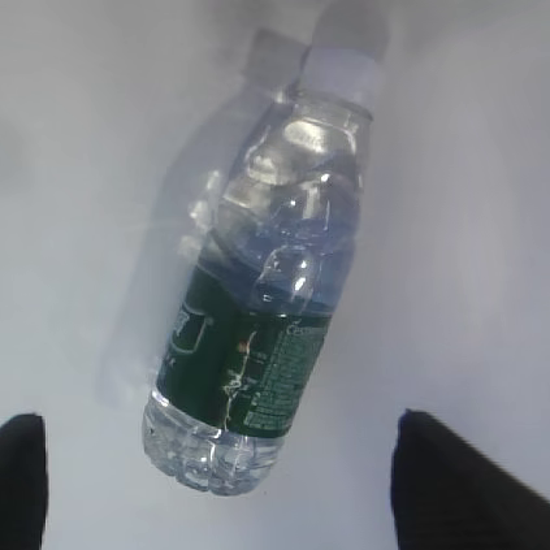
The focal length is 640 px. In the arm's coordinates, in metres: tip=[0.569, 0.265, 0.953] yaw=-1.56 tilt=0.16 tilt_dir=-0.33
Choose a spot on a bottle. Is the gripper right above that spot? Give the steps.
Bottle: pixel (267, 299)
Spot straight below the gripper: (197, 300)
Gap right in the picture: about 0.025 m
Gap up in the picture: about 0.003 m
Picture right, in the arm's axes = (cos(yaw), sin(yaw)) = (cos(-1.56), sin(-1.56)) = (0.011, -1.000)
Picture up, in the arm's axes = (-sin(yaw), cos(yaw)) = (1.000, 0.011)
Move = gap right * picture right + gap up * picture up = 0.025 * (0.011, -1.000) + 0.003 * (1.000, 0.011) = (0.003, -0.025) m
Goal = tip + move = (0.569, 0.265) + (0.003, -0.025) = (0.572, 0.240) m
Distance to move = sqrt(0.003^2 + (-0.025)^2) = 0.025 m
Lined up (within 0.02 m)? 0.025 >= 0.02, so no
